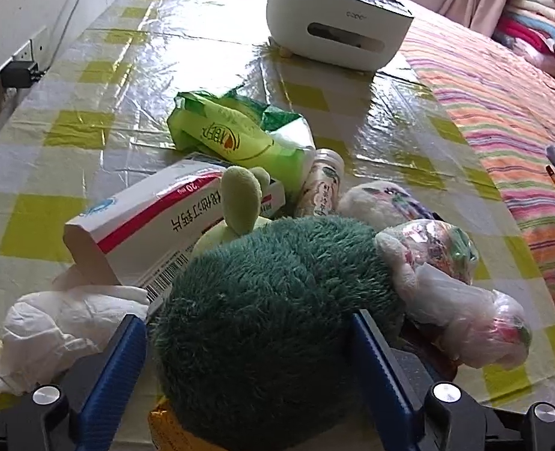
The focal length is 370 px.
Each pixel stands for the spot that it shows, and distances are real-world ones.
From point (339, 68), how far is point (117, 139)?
0.363m

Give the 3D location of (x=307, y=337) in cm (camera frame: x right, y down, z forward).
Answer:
(0.9, 3.3, 10.7)

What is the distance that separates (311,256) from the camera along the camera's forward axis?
0.123 m

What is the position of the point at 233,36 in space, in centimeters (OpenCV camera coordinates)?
(-6.0, -28.4, 50.2)

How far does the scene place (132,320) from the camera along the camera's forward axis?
105mm

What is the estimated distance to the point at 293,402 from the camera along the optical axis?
0.348 ft

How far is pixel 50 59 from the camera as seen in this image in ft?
2.363

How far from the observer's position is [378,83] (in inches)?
20.49

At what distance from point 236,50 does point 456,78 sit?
0.508 meters

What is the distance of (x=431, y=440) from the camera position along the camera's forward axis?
6.4 cm

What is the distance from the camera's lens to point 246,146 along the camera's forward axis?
0.257 meters

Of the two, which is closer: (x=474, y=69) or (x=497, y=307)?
(x=497, y=307)

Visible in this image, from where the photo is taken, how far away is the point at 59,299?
0.154 m

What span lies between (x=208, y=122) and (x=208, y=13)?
40.5 centimetres

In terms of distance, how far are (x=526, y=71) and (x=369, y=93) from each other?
4.504 feet

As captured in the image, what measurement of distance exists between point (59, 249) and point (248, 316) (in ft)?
0.550

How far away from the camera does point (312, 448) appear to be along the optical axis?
17.5 cm

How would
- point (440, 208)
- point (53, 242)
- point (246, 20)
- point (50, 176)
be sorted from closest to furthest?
point (53, 242)
point (50, 176)
point (440, 208)
point (246, 20)

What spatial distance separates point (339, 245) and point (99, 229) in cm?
11.8

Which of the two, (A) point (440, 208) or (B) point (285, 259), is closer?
(B) point (285, 259)

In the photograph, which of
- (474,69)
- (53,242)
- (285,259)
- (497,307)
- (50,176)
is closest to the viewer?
(285,259)

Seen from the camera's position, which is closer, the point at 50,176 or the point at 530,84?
the point at 50,176

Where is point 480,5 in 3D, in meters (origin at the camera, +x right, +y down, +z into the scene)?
(1.613, -1.692, 2.181)
